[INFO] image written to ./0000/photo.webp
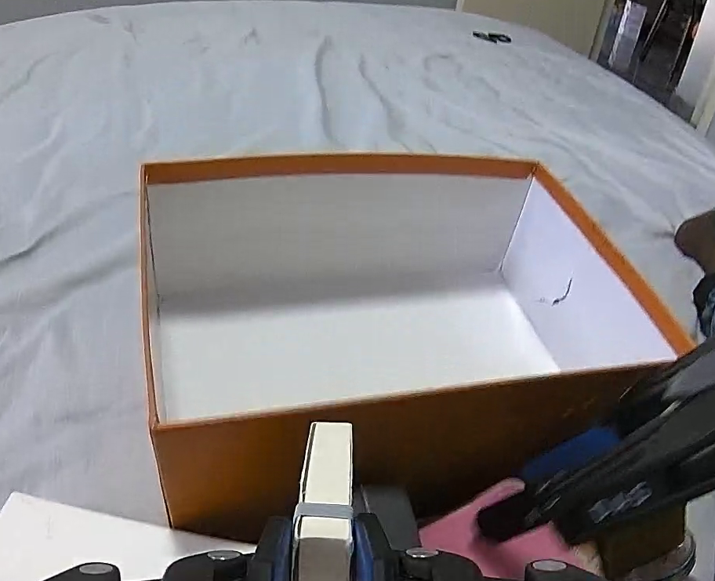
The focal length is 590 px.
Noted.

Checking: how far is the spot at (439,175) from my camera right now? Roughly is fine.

0.38 meters

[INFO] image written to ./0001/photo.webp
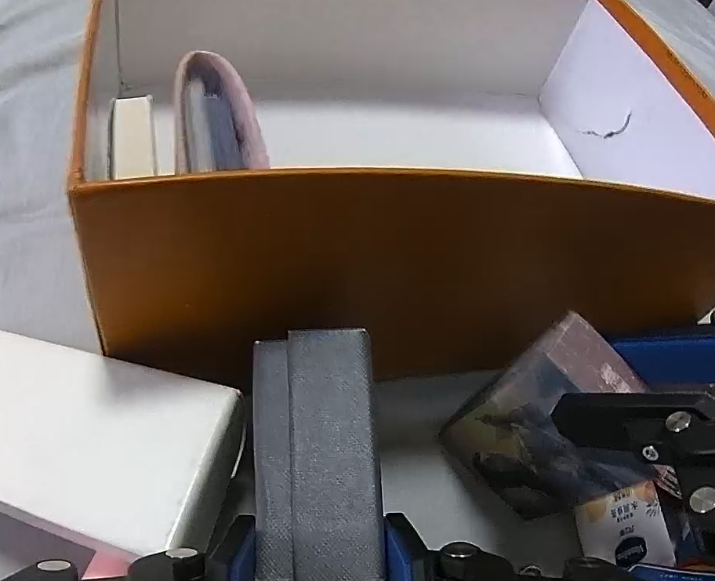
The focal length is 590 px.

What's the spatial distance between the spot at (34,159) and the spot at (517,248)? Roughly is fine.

0.20 meters

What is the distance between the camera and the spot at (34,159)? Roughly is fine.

0.22 meters

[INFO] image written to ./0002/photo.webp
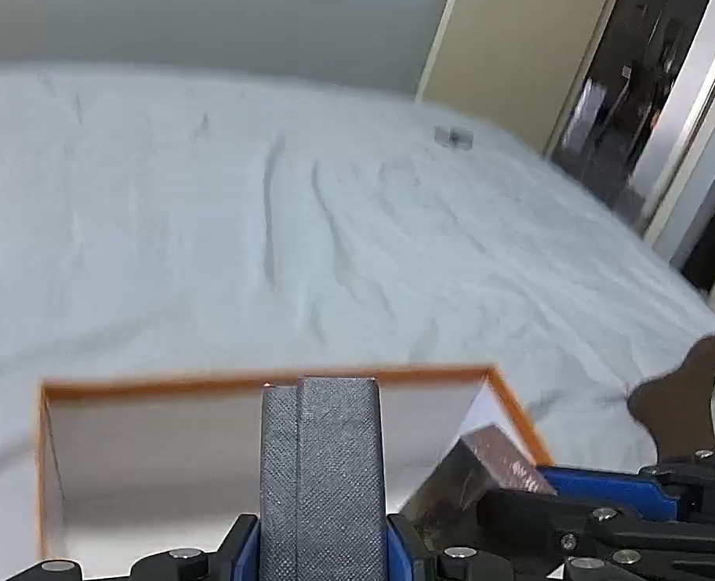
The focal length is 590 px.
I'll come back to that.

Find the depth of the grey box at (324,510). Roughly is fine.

0.12 meters

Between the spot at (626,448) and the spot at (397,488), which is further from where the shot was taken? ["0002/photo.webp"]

the spot at (626,448)

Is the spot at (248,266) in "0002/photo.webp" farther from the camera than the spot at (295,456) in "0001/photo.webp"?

yes

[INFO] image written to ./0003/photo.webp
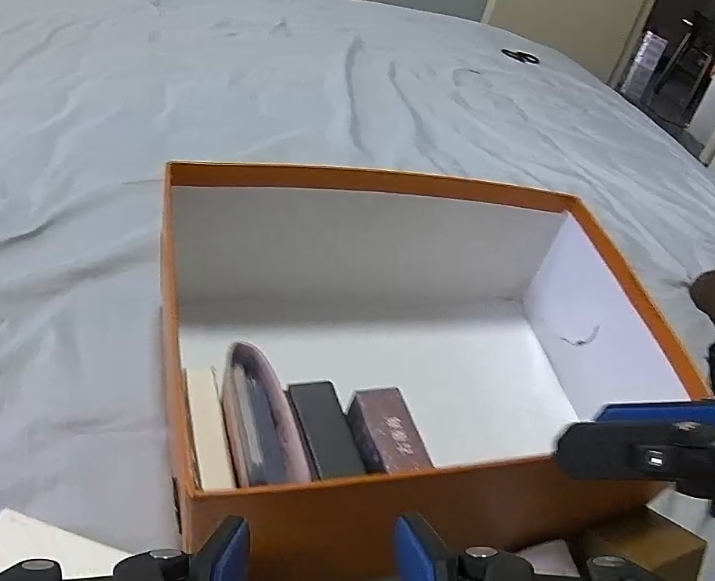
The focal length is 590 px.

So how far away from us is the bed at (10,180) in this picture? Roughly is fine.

0.39 meters

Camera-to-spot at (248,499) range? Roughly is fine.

0.18 meters

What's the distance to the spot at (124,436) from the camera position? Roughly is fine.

0.27 meters

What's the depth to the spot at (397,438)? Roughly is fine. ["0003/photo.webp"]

0.25 meters

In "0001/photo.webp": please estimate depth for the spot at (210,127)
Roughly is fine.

0.16 meters

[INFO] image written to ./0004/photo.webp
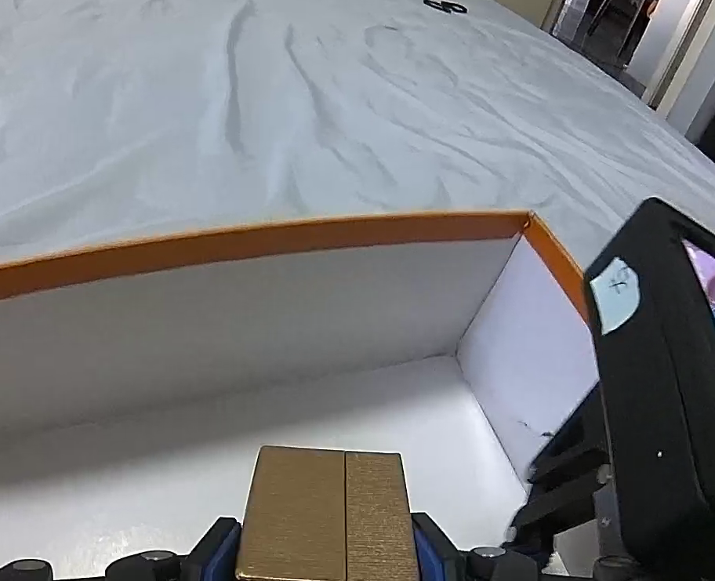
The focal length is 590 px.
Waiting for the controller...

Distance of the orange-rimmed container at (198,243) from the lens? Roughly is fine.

0.21 meters

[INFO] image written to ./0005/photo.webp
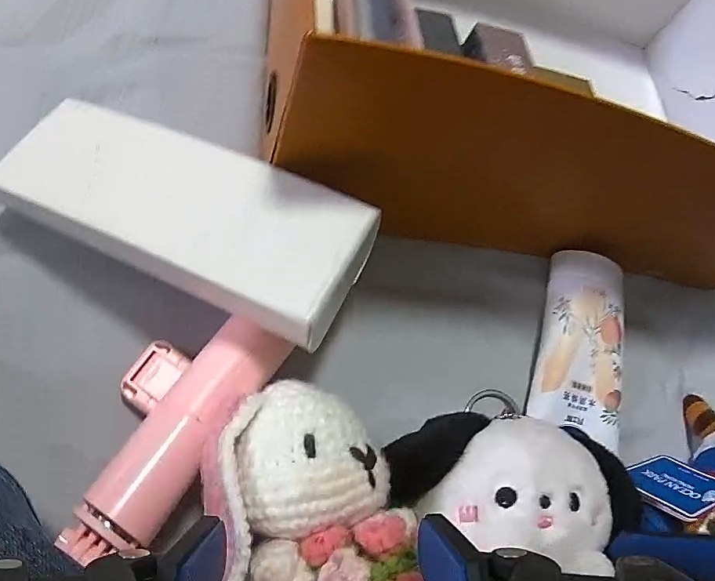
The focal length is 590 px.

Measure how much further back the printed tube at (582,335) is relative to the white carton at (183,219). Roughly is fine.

0.05 meters

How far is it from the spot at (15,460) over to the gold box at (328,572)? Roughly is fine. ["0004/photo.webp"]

0.19 meters

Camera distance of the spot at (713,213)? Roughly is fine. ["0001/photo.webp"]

0.16 meters

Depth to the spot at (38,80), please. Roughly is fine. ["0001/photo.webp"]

0.26 meters

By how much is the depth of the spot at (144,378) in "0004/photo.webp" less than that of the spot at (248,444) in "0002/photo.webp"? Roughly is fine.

0.10 meters

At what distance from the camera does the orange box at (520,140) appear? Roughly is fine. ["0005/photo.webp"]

0.20 meters

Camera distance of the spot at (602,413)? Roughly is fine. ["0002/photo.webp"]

0.50 meters

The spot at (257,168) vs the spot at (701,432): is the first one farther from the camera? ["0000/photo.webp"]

yes

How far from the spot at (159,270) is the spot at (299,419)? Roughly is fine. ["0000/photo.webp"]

0.20 meters

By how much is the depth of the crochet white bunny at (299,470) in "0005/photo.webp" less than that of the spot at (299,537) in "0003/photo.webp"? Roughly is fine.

0.05 meters

